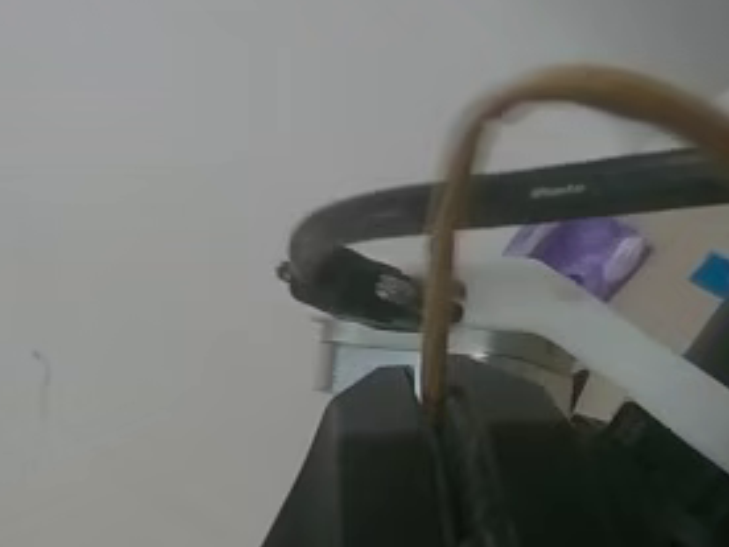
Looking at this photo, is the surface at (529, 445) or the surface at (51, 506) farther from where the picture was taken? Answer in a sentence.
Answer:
The farther one is the surface at (51, 506).
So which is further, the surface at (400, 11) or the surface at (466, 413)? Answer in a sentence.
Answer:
The surface at (400, 11), it's more distant.
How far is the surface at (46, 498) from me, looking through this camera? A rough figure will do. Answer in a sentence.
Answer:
The depth is 64 centimetres.
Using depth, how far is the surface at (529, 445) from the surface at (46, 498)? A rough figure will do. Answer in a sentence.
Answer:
My estimate is 63 centimetres.
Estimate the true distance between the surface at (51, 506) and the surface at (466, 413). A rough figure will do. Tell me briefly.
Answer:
approx 62 centimetres
